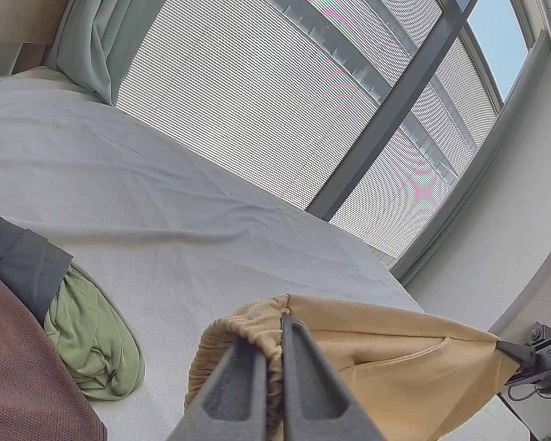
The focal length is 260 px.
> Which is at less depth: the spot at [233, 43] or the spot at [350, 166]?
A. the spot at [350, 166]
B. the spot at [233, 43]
B
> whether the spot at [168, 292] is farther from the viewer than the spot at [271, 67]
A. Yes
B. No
B
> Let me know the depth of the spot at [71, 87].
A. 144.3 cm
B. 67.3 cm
B
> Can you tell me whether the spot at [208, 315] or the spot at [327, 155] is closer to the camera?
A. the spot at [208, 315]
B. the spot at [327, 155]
A
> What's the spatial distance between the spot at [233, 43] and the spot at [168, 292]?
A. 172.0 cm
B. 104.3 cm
B
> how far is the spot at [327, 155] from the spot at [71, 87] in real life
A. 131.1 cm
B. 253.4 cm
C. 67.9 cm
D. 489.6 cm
A
